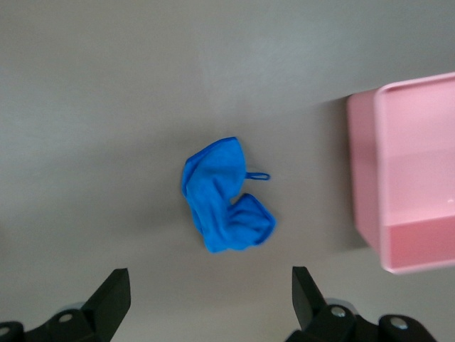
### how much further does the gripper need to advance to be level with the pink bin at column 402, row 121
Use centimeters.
25.0cm

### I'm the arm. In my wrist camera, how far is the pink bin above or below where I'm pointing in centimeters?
10.6cm up

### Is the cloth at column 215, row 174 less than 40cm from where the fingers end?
yes

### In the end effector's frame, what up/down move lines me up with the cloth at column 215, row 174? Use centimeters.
3.4cm up

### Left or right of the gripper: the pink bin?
right

